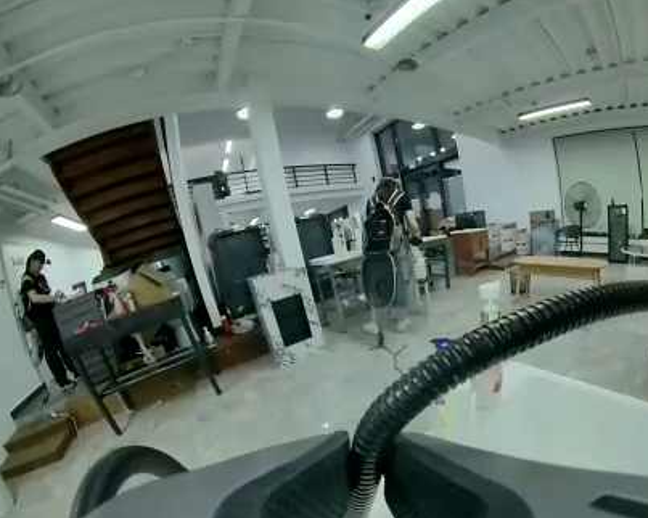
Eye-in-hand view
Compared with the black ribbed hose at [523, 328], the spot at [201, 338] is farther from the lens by 2.07 m.
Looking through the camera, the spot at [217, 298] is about 2.53 m away.
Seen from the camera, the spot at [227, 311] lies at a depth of 2.42 m.
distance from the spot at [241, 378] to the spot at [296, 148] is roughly 7.43 m
